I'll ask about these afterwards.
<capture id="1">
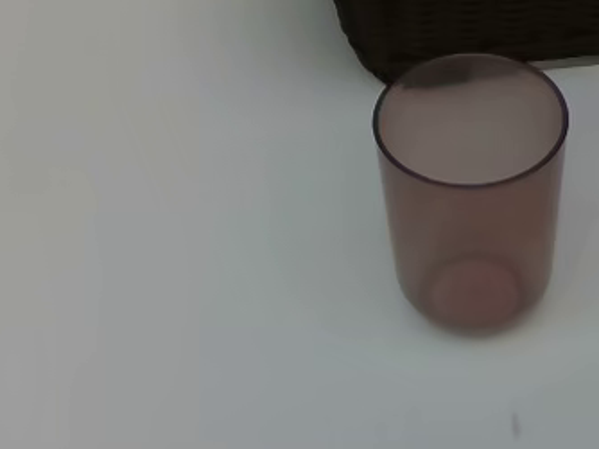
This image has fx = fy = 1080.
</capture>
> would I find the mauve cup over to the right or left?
right
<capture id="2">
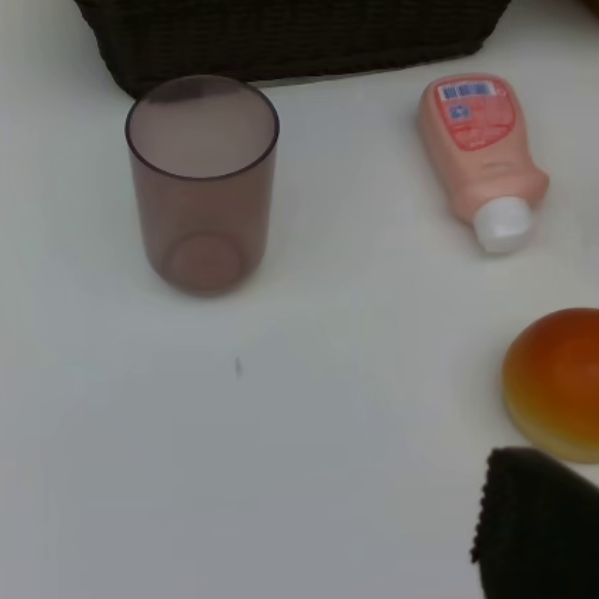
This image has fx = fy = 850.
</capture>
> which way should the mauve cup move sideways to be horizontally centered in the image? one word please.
right
